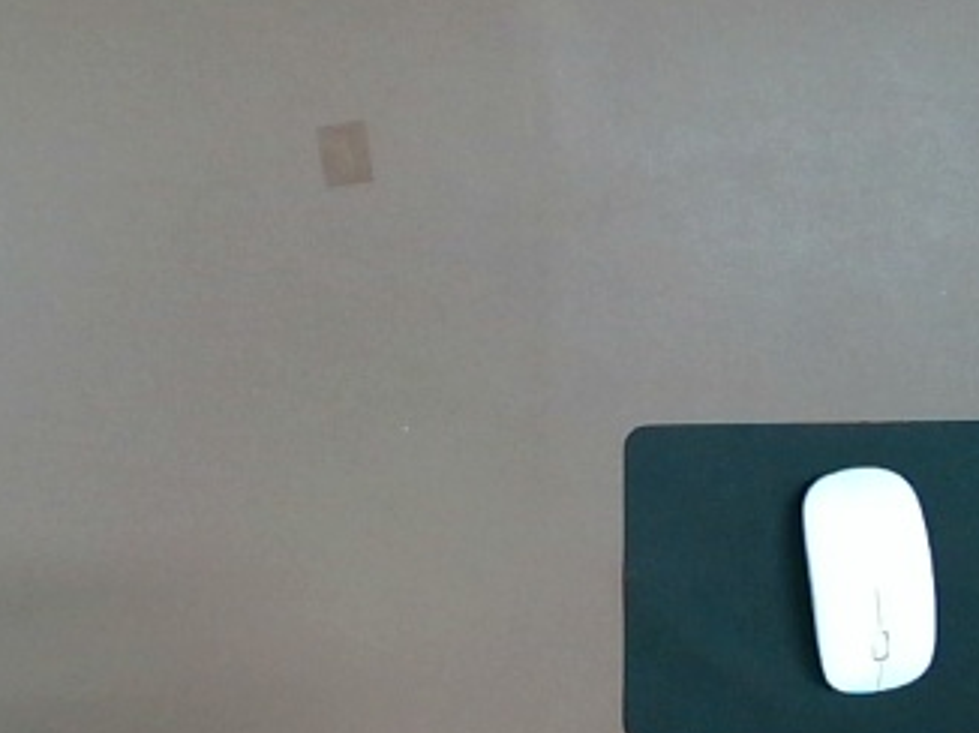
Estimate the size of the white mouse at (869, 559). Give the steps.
Actual size ≈ 10.7 cm
Edges: (859, 471), (884, 688)
Size in the image = √((884 − 859)² + (688 − 471)²) = 218 px
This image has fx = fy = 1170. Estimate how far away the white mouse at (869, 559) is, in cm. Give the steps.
Depth = focal length × actual size / size in the image = 1170 × 10.7 / 218 = 57.4 cm
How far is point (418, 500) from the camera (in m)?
0.58
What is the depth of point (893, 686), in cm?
56.7
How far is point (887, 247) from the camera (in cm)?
56.0
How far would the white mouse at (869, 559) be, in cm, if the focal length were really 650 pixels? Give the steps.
Depth = focal length × actual size / size in the image = 650 × 10.7 / 218 = 31.9 cm
